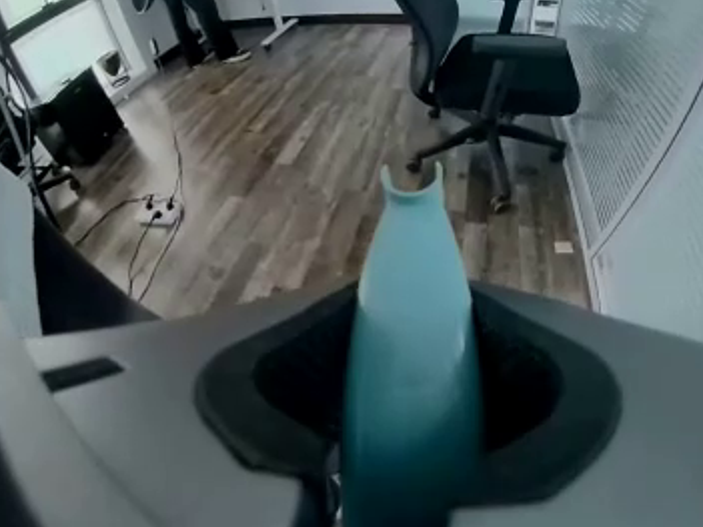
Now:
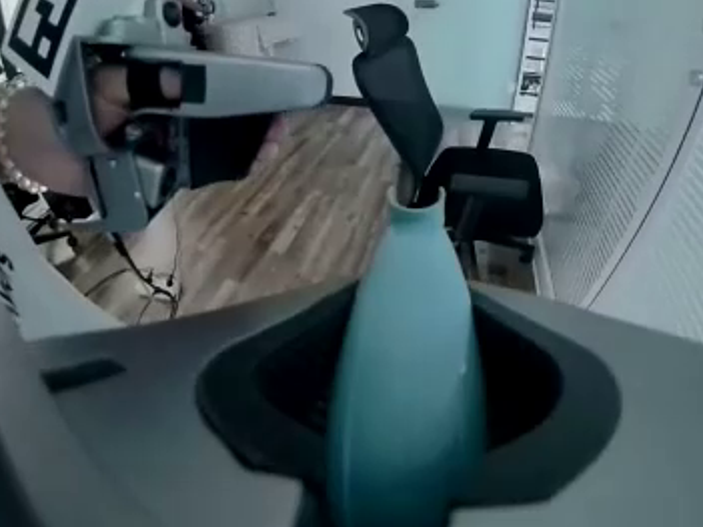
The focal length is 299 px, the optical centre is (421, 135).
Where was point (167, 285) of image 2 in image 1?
[167, 209]
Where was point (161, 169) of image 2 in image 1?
moved
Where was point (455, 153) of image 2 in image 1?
[473, 39]
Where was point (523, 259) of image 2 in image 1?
[554, 158]
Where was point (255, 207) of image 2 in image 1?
[259, 124]
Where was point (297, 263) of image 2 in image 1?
[305, 173]
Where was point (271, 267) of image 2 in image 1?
[277, 179]
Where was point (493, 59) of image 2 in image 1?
out of view
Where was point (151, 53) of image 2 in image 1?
moved
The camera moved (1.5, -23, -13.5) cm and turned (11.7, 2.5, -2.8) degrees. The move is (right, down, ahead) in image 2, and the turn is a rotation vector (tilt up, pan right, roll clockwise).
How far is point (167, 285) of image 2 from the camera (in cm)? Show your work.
In image 1: (167, 209)
Lens distortion: too large to triangulate
Depth ~ 107.9 cm
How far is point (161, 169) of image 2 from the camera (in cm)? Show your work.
In image 1: it moved, so can't triangulate
Depth ~ 13.2 cm
